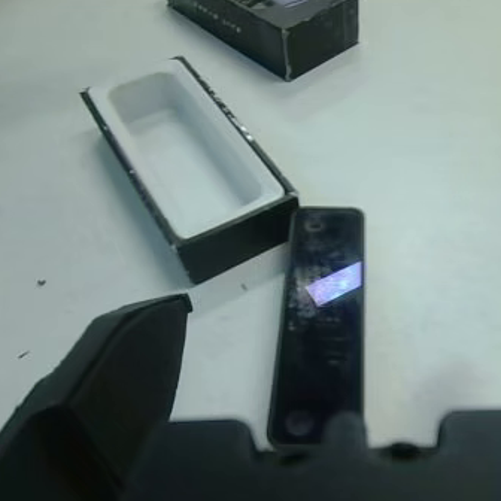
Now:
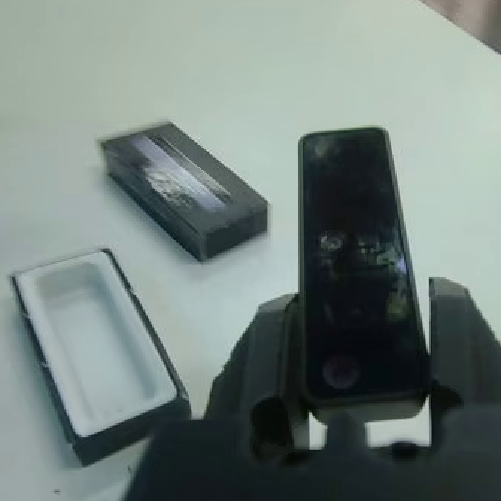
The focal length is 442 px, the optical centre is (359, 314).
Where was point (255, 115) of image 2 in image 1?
out of view
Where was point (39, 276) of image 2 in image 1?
[111, 88]
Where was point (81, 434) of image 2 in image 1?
[183, 236]
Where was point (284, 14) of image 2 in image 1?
out of view
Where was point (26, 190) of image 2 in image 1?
[87, 32]
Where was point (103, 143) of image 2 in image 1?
out of view
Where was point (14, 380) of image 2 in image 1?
[103, 208]
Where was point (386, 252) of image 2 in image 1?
moved
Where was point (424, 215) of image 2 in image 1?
out of view
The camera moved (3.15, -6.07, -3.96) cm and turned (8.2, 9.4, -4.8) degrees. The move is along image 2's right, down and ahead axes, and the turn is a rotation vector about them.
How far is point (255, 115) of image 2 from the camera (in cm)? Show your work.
Same point in image 1: out of view, so can't triangulate
Estimated depth ≈ 39.3 cm
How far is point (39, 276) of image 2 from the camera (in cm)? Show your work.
Same point in image 1: (111, 88)
Lens distortion: small
With the camera's turn undone = (111, 88) rotated by (-8.2, -9.4, 4.8) degrees = (46, 120)
Disparity in y = 120 − 276 = -156 px
Pixels from centre = 120 − 314 = -194 px
Depth = (focal length × move down − pixels from centre × move ahead) ÷ disparity = (442 × (-6.07) − (-194) × (-3.96)) ÷ (-156) = (-2682.94 − 768.24) ÷ (-156) = -3451.18 ÷ (-156) = 22.1 cm
